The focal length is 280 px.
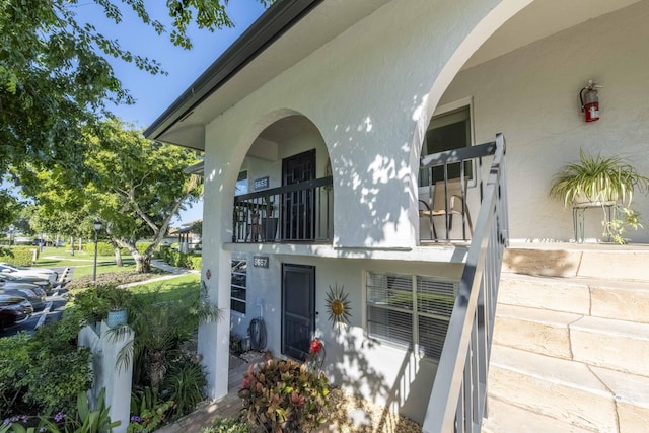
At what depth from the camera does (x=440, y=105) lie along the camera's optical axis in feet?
17.3

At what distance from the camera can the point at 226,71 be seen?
14.1ft

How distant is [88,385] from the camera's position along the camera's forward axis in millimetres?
5211

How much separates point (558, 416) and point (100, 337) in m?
6.65

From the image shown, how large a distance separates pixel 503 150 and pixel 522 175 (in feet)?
6.80

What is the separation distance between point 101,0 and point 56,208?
7.46 m

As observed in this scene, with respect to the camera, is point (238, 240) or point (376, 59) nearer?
point (376, 59)

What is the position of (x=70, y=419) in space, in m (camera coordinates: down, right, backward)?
(3.42, -4.28, -4.75)

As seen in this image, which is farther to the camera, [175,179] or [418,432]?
[175,179]

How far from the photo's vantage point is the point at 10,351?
17.6 feet

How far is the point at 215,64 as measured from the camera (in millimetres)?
4324

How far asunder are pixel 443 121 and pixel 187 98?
15.7ft

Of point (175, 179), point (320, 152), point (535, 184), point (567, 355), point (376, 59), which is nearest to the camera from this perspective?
point (567, 355)

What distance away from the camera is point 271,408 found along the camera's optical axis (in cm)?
356

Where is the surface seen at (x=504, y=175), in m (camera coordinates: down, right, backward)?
(-0.41, 1.81, -2.83)

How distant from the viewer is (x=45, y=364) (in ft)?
16.8

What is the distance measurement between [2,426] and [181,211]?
1680cm

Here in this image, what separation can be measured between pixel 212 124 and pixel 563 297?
21.8 ft

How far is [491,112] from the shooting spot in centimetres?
471

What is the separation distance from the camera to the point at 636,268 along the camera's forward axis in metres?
2.46

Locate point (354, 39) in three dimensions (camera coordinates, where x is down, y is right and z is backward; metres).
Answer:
(-2.29, 0.39, -3.63)

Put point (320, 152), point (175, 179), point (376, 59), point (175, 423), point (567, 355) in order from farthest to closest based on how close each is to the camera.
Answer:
point (175, 179)
point (320, 152)
point (175, 423)
point (376, 59)
point (567, 355)
